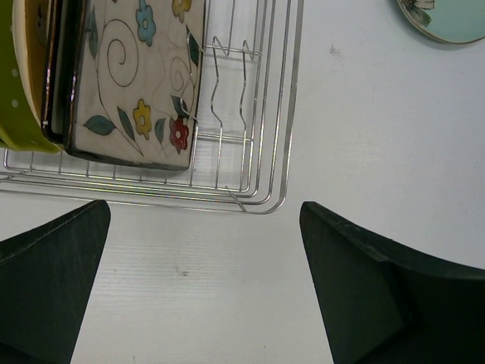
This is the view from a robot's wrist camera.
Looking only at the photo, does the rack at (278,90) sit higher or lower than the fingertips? In the photo, the rack at (278,90) appears higher than the fingertips.
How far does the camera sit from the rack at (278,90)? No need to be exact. 0.43 m.
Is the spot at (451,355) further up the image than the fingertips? No.
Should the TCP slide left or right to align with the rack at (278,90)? I'd say right.
